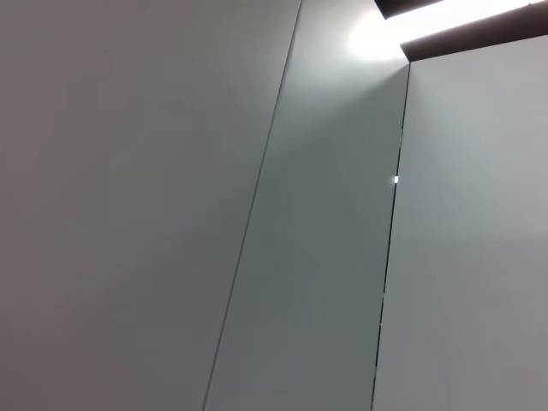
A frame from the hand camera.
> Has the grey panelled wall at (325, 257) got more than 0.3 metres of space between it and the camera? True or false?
true
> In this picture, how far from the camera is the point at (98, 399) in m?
0.471 metres
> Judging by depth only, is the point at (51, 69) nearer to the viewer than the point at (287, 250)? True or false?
true
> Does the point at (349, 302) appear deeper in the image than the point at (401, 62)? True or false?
false
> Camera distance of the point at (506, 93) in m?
1.003 metres
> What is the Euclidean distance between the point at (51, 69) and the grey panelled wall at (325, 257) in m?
0.516 metres
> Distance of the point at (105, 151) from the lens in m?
0.477 metres
